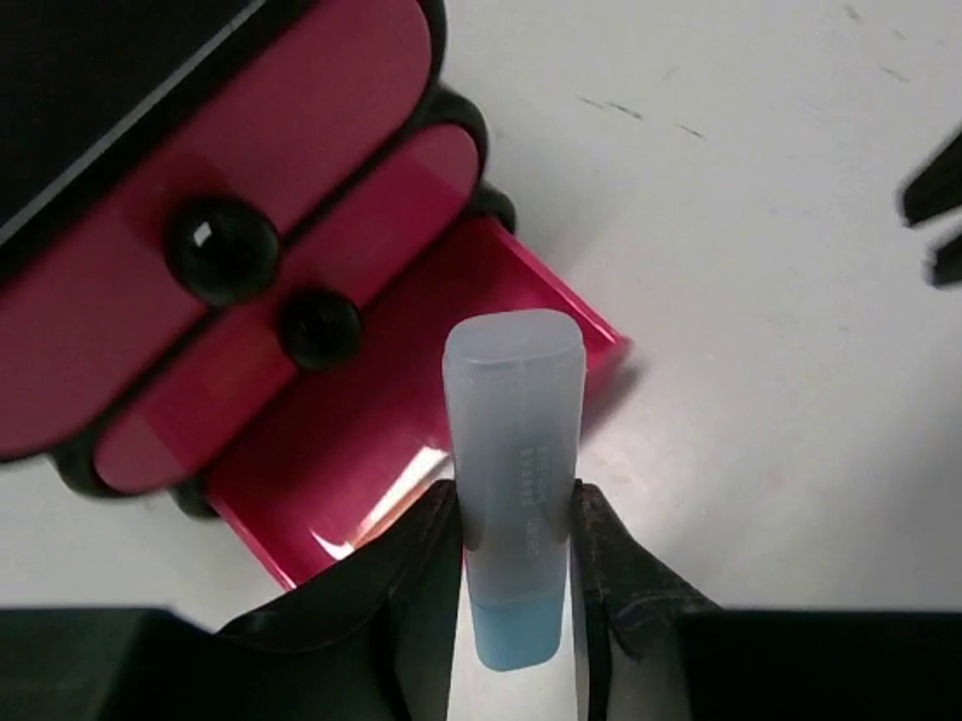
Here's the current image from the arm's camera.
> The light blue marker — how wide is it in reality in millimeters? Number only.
23
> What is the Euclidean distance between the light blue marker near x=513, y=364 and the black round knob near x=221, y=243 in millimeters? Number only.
109
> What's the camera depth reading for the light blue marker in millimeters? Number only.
119
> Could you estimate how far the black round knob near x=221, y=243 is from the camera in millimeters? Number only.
181
